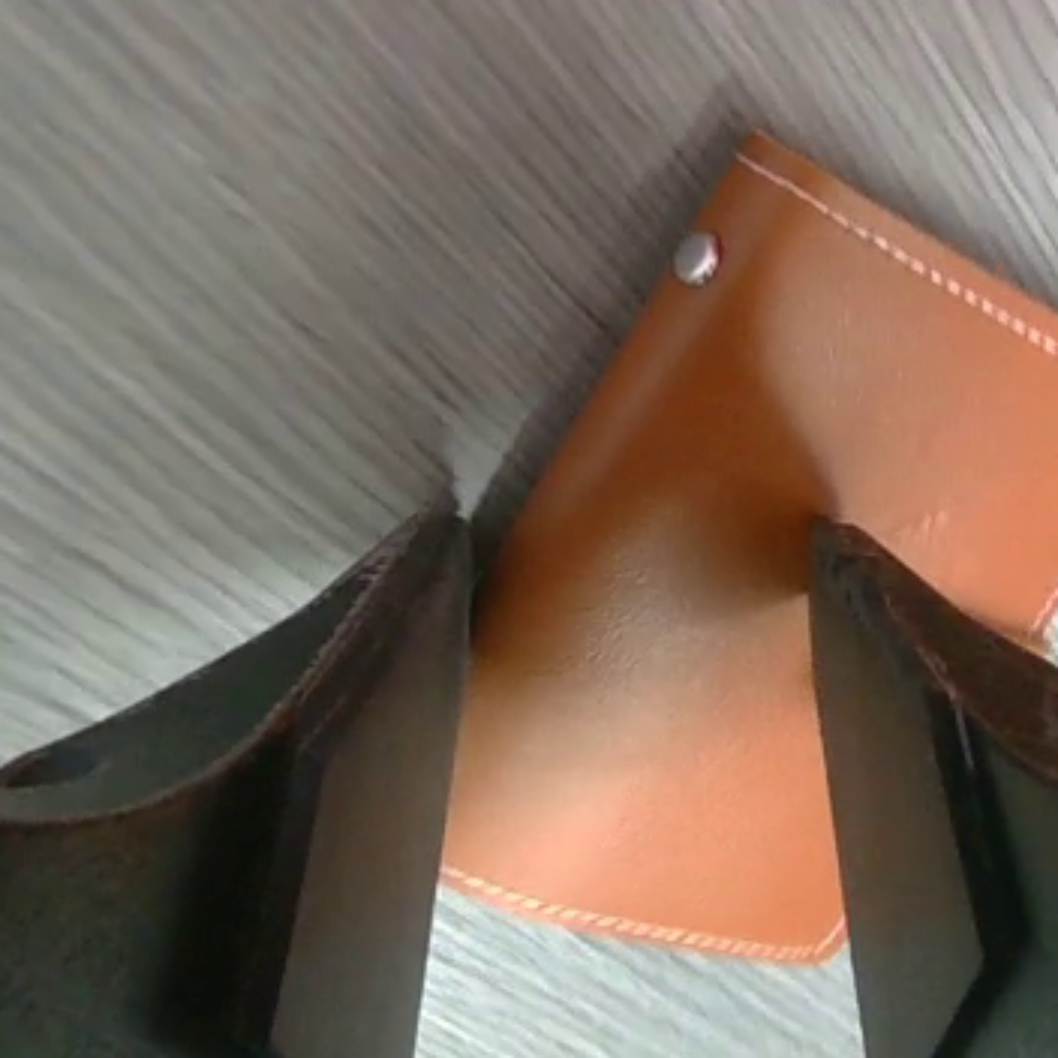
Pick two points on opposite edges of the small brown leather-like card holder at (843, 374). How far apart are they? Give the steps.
Physical size ≈ 10.3 cm
Edges: (570, 924), (972, 264)
Size in the image = √((972 - 570)² + (924 - 264)²) = 773 px
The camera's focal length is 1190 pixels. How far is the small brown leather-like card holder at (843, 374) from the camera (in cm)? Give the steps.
Distance = focal length · physical size / size in the image = 1190 · 10.3 / 773 = 15.9 cm
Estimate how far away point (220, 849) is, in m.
0.062
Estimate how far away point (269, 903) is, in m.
0.070
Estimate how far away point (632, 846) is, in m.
0.160
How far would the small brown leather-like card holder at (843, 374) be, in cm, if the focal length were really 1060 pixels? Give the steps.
Distance = focal length · physical size / size in the image = 1060 · 10.3 / 773 = 14.1 cm
